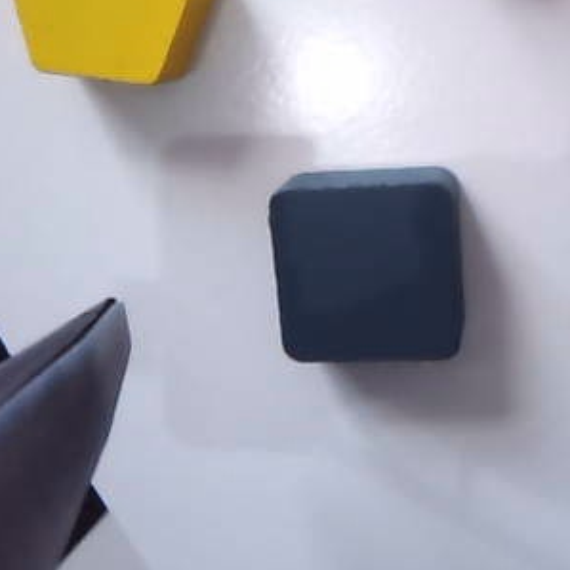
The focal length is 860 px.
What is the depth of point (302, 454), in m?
0.200
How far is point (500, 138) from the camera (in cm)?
17.6
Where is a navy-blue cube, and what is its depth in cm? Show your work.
Location: (365, 239)
Endpoints: (363, 172), (370, 358)
Size in pixels = √((370 − 363)² + (358 − 172)²) = 186 px
True size ≈ 3.7 cm
Distance = focal length × true size / size in pixels = 860 × 3.7 / 186 = 17.1 cm
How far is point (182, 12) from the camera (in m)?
0.165
